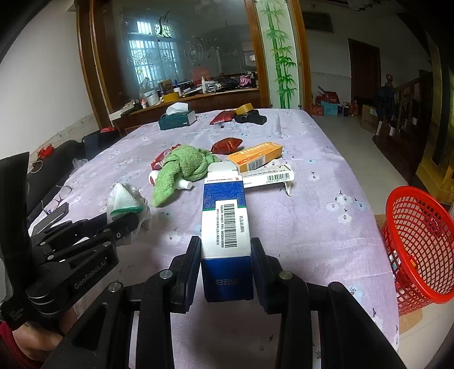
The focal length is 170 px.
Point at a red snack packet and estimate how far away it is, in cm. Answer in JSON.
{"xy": [226, 146], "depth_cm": 36.6}
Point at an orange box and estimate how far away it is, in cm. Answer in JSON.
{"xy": [248, 159], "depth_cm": 30.4}
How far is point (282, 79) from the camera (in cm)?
86.0
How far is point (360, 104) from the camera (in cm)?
280.2
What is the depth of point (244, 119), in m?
0.566
